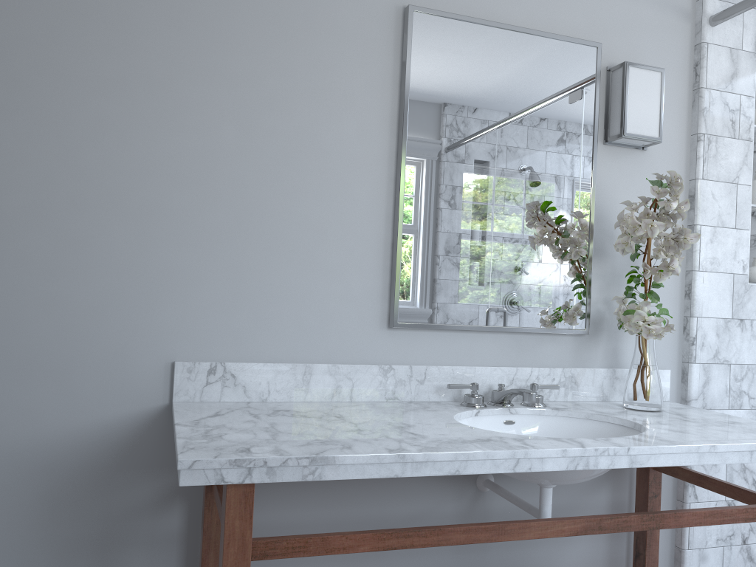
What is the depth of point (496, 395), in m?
1.962
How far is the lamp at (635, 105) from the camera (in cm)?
221.3
